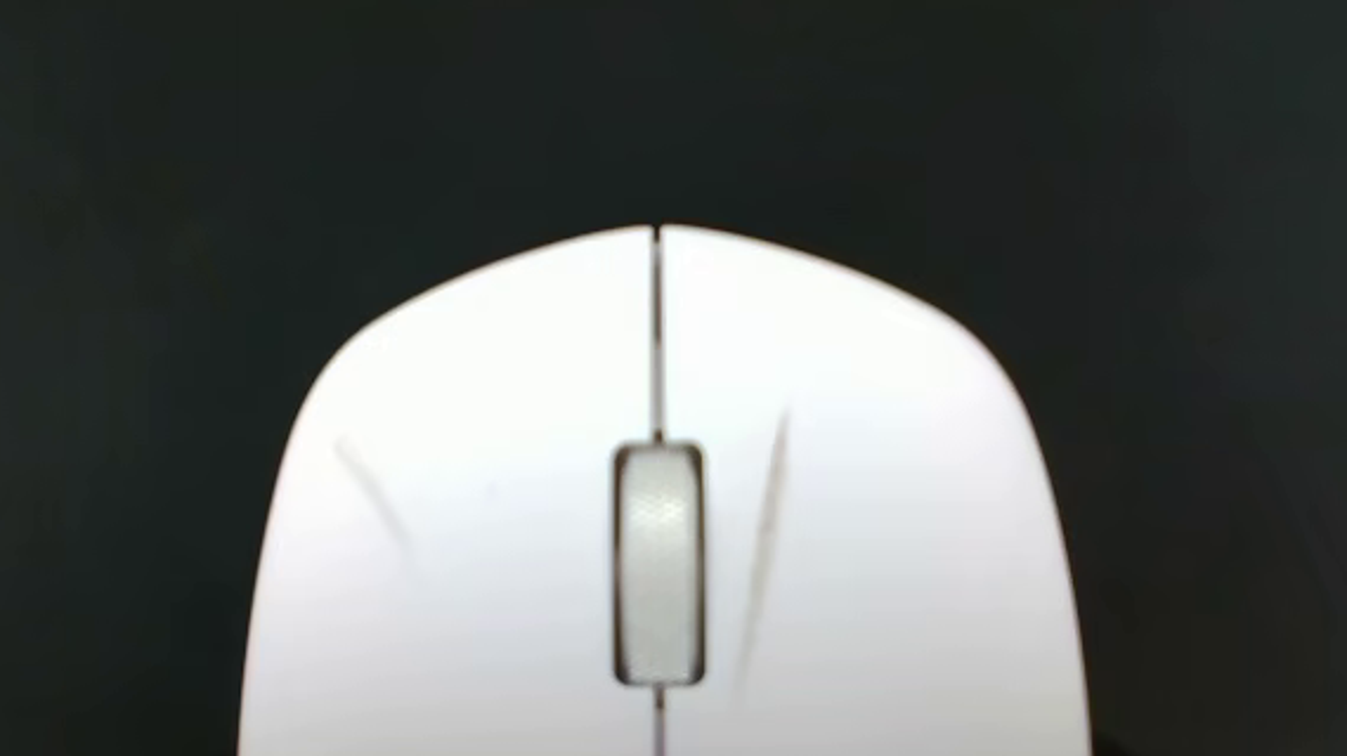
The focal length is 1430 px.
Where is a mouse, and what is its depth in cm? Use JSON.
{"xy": [662, 648], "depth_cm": 9.0}
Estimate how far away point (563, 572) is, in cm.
9.1
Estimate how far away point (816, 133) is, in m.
0.125
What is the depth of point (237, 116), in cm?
12.1
